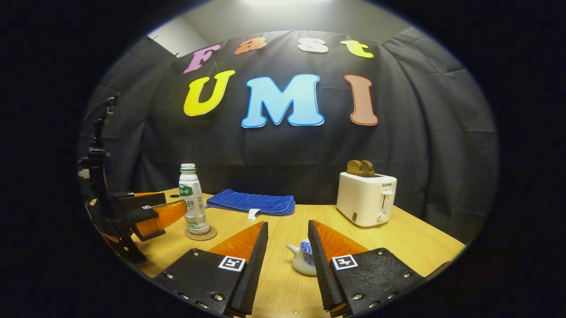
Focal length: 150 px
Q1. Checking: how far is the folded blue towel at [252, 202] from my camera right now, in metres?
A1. about 0.51 metres

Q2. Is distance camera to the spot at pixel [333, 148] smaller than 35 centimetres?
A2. no

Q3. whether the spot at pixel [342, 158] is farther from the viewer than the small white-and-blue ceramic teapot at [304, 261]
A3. yes

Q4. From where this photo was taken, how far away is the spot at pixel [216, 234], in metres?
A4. about 0.28 metres

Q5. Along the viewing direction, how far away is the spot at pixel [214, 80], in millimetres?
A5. about 604 millimetres

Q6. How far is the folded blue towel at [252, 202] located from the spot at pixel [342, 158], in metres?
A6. about 0.41 metres

